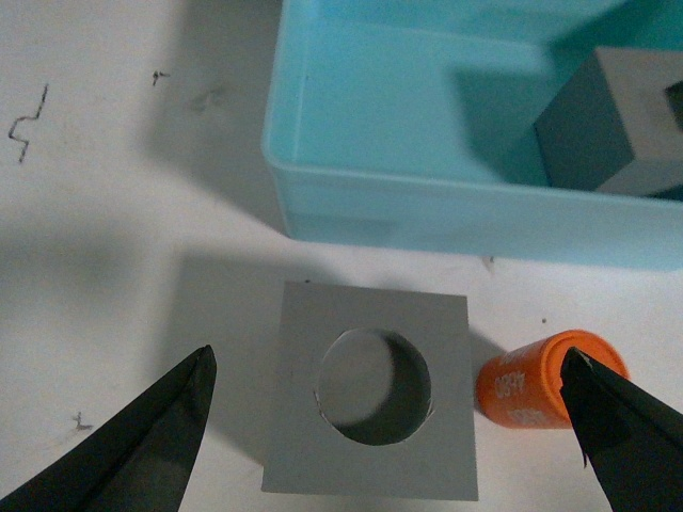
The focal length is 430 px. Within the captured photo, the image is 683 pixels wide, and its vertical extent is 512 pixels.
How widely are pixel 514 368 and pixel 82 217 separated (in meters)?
0.286

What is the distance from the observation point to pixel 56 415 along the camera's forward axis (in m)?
0.239

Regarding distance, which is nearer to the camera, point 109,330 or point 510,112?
point 109,330

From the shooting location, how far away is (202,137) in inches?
12.60

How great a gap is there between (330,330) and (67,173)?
0.234m

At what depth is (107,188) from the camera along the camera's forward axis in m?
0.296

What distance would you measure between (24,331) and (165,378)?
0.229 meters

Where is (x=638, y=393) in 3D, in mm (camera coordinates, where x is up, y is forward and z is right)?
(-26, 83, 58)

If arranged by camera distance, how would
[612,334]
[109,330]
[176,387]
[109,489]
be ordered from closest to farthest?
[109,489] < [176,387] < [109,330] < [612,334]

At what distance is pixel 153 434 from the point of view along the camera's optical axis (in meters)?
0.074

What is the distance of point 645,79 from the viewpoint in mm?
275

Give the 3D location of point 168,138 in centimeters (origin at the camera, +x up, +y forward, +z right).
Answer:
(9.3, 31.7, -12.9)

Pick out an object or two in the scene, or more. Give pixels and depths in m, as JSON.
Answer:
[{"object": "orange cylinder", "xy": [529, 386], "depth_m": 0.204}, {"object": "round-recess cube", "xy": [310, 426], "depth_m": 0.175}]

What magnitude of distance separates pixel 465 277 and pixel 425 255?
0.105ft

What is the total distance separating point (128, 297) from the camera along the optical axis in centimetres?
26.8

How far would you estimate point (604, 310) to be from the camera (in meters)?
0.298

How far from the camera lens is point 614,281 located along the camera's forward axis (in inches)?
12.11

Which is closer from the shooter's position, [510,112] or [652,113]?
[652,113]
